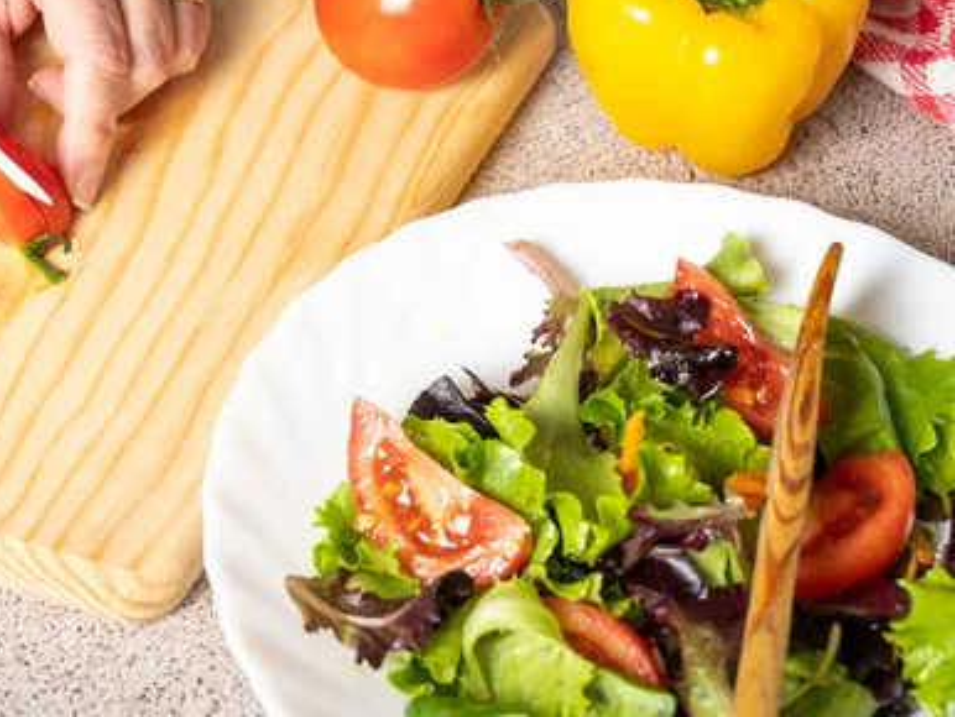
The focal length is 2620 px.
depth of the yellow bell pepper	36.5 inches.
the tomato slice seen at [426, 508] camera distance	31.0 inches.
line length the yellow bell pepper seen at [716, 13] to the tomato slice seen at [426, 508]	9.5 inches.
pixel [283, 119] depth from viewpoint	38.0 inches.
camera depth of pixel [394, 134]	37.7 inches.
